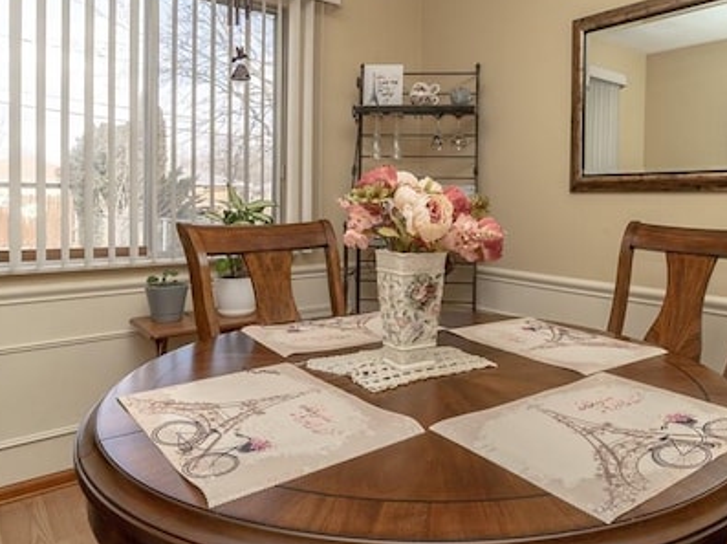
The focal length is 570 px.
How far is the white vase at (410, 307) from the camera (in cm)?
116.9
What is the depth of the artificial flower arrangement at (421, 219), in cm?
116.3
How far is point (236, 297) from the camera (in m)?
2.295
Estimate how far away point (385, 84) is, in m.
2.879
